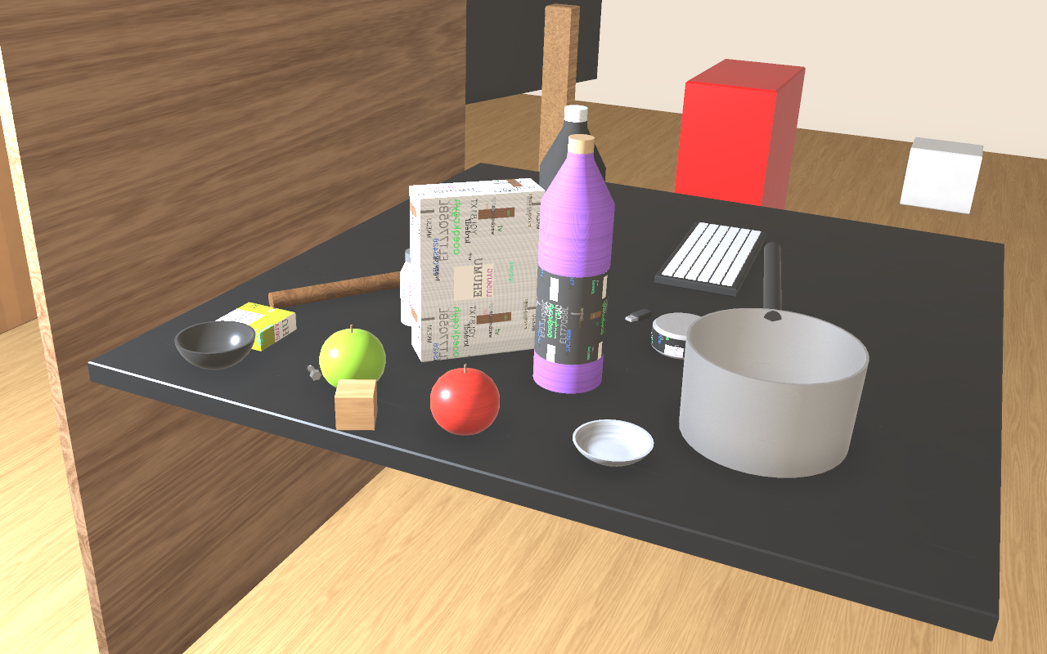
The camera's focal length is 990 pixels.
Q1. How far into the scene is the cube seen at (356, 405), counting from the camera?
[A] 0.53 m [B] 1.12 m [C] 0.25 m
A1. [B]

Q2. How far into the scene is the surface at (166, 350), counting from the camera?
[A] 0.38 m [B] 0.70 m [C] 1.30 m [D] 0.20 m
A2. [C]

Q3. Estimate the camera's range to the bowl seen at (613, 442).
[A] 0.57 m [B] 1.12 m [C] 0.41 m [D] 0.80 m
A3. [B]

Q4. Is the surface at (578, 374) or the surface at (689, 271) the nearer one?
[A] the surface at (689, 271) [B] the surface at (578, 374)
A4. [B]

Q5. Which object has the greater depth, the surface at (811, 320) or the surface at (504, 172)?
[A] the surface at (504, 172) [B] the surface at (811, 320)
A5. [A]

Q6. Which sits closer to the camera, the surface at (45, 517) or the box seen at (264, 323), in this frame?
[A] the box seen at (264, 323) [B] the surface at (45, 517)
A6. [A]

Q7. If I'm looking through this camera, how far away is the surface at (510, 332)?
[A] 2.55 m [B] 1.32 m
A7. [B]

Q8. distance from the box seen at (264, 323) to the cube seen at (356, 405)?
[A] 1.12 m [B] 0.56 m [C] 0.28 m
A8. [C]

